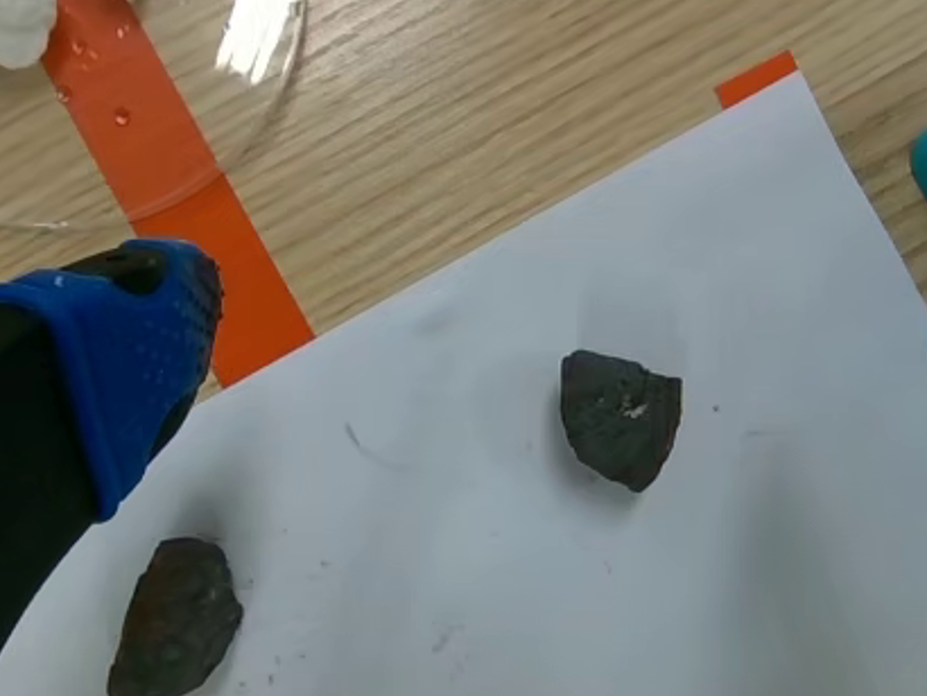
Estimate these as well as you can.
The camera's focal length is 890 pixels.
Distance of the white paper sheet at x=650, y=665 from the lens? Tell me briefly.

175 millimetres, roughly.

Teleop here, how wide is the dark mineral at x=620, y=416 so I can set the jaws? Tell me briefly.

About 23 millimetres across.

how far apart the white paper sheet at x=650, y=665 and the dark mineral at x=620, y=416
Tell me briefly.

~55 millimetres

